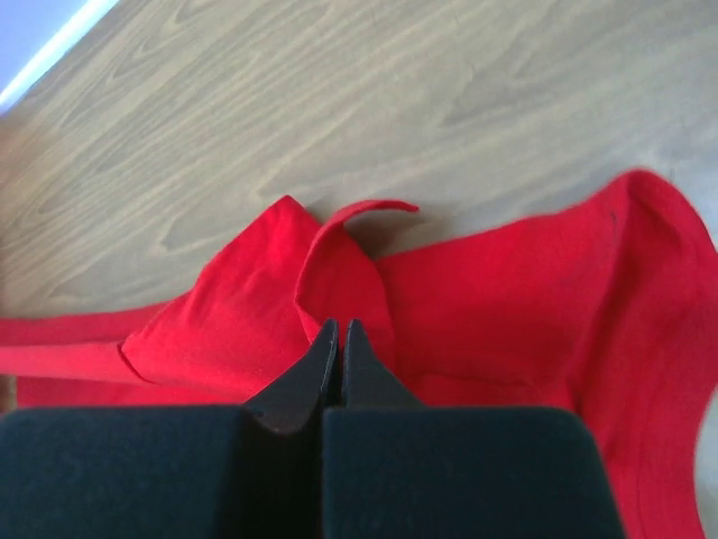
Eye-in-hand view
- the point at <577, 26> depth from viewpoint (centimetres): 19.9
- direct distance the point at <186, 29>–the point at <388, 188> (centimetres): 23.2
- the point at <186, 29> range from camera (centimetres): 34.4
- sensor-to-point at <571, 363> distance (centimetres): 18.5
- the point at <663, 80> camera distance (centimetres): 18.1
